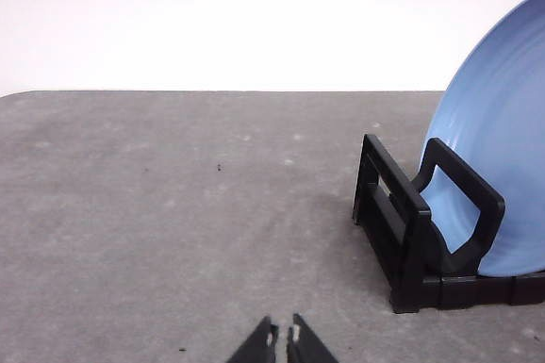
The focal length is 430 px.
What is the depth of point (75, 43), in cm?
65.2
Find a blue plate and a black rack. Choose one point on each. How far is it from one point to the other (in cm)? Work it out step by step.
Blue plate: pixel (503, 115), depth ≈ 33.5 cm
Black rack: pixel (430, 277), depth ≈ 28.4 cm
Gap in the image plane ≈ 14.1 cm
Depth gap = 33.5 - 28.4 = 5.1 cm
Straight-line distance = √(gap in the image plane² + depth gap²) = √(14.1² + 5.1²) = 15.0 cm
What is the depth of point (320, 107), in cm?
63.1
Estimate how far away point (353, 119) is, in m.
0.593
